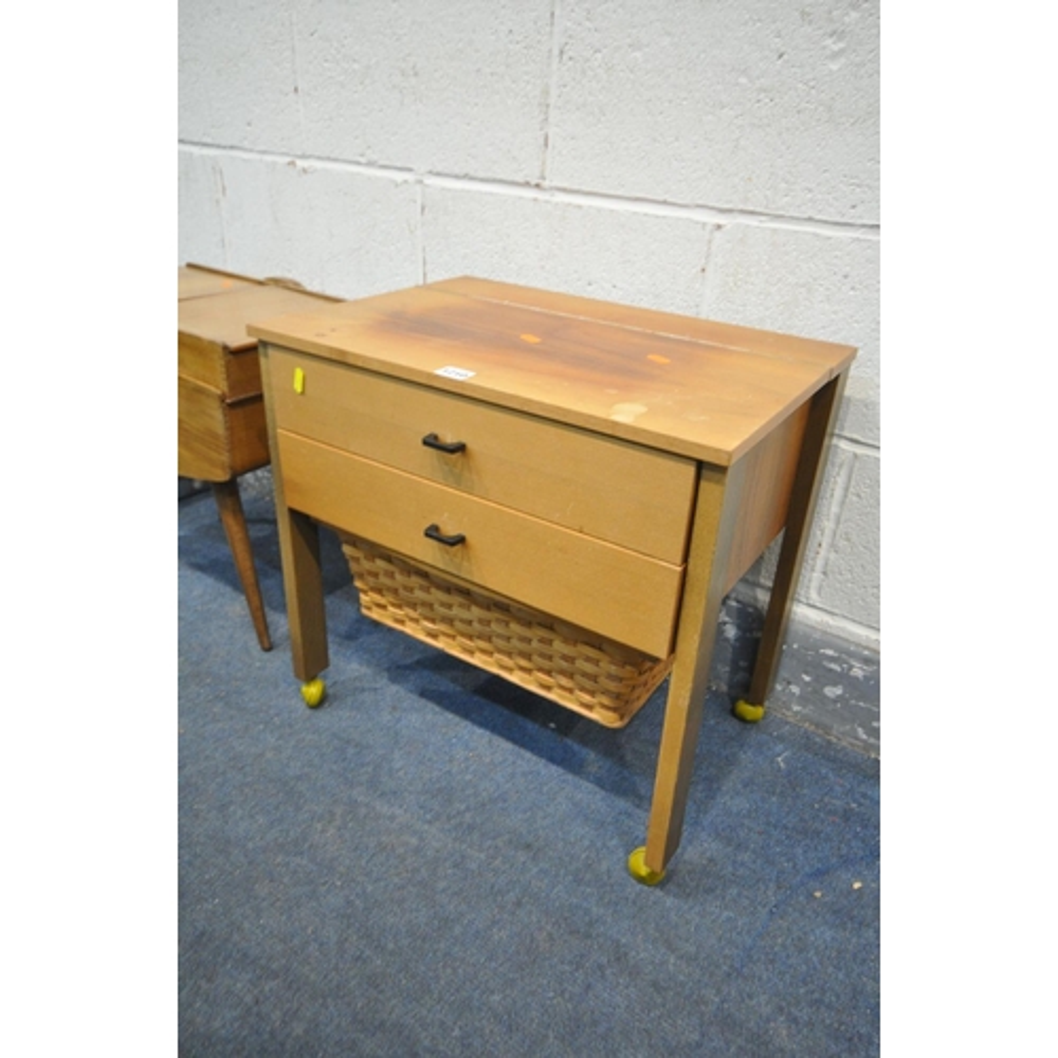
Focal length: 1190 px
1. Give me the depth of point (428,432). In feet, please. Leave out the unit.
4.1
2. Determine the distance from the tapered wooden leg near (692,663) to point (718,155). In feet, please. Leave out the unit.
2.1
3. the depth at the teak tabletop near (576,360)? In feet, please. Leave out the unit.
4.1
